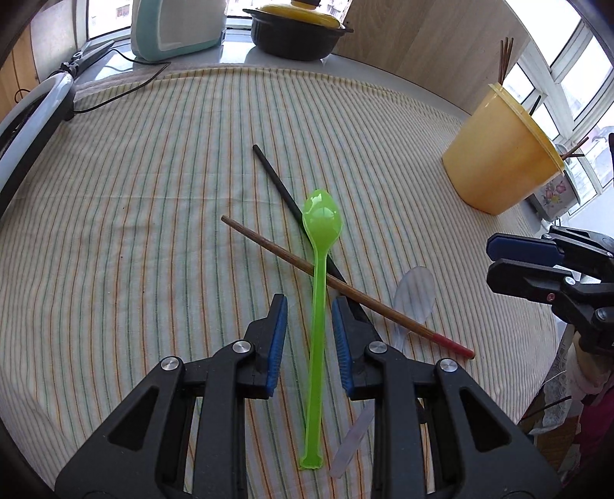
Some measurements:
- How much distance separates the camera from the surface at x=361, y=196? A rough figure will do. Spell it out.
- nineteen centimetres
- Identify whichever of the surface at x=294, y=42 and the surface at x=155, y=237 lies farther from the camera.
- the surface at x=294, y=42
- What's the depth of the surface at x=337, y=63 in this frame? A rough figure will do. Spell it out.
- thirty-five centimetres
